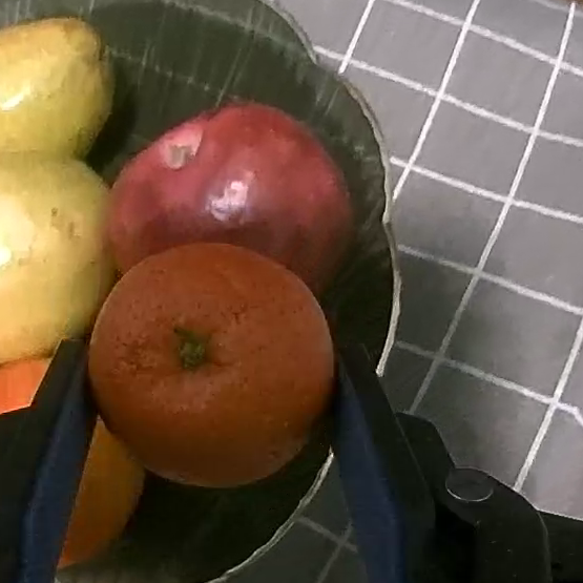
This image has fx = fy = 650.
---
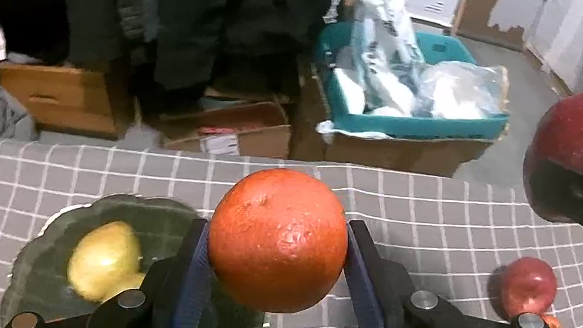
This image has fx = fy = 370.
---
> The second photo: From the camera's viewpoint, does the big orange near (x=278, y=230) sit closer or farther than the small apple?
closer
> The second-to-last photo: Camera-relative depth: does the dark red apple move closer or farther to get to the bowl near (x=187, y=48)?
farther
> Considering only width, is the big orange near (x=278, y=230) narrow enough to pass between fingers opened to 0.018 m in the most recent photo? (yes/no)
No
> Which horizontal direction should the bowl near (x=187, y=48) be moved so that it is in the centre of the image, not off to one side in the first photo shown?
right
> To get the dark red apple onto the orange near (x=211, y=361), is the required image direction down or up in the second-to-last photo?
down
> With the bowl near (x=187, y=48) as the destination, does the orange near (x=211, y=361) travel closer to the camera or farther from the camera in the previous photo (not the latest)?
farther
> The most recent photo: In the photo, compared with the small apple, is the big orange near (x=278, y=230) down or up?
up
